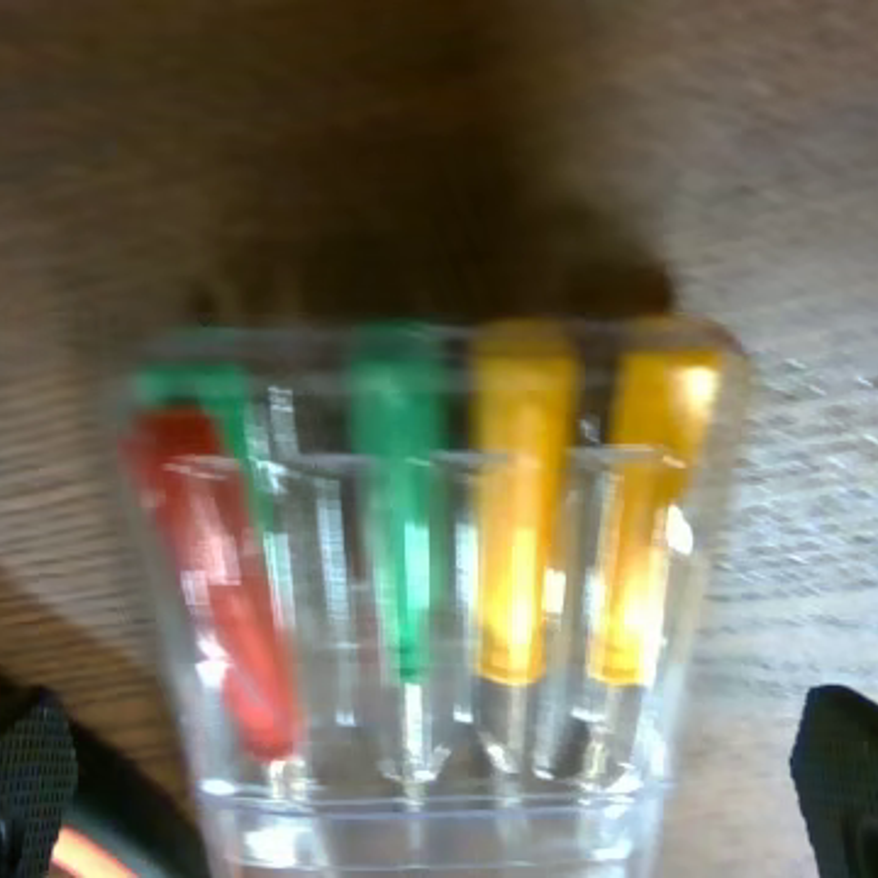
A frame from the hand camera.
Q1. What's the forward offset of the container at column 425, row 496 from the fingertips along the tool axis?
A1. About 1.0 cm, forward only.

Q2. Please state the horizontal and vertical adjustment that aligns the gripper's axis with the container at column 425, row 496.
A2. Move the gripper 0.1 cm right and 2.6 cm up.

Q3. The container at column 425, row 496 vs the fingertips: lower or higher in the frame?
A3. The container at column 425, row 496 is higher in the frame.

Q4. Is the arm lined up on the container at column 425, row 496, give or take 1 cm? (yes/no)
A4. no

